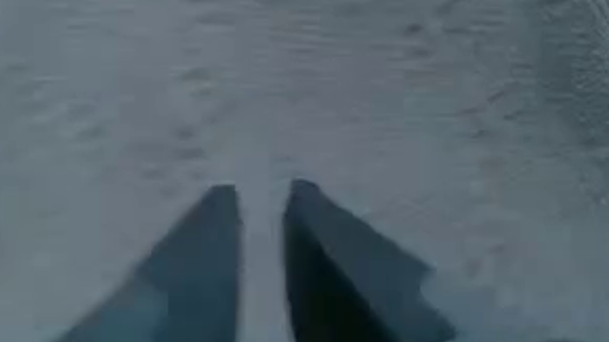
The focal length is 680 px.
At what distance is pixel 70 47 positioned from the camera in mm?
167

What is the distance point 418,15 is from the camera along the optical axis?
174mm

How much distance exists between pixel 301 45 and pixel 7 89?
0.078 meters

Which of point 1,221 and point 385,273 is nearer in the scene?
point 385,273

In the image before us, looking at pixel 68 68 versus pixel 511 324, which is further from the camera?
pixel 68 68

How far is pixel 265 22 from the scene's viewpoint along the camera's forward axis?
17.5cm

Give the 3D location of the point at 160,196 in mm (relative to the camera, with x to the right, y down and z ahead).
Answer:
(-36, 6, 165)

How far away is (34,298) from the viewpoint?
0.167m

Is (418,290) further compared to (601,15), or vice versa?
(601,15)

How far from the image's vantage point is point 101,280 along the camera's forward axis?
0.165m

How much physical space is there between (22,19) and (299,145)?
81 millimetres

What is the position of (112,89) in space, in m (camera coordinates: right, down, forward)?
(-0.050, -0.021, 0.169)

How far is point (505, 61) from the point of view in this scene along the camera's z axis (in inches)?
6.88

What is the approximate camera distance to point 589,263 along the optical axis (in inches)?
6.76

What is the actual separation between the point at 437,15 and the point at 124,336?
0.136 m

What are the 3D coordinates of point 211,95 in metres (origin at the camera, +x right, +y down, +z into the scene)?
(-0.024, -0.019, 0.172)

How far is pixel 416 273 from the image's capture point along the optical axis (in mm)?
78

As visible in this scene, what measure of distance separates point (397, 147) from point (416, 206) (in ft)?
0.048

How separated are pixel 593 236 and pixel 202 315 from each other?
0.132 metres

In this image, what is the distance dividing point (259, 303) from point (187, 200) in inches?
1.16

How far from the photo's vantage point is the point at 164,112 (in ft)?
0.558
